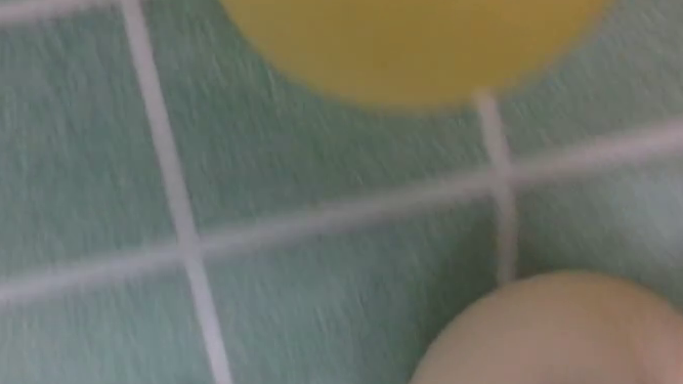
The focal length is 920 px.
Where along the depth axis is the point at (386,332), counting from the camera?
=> 149 mm
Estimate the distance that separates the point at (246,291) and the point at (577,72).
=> 60 mm
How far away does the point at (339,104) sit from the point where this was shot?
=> 140 mm
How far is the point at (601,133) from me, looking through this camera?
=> 150 mm
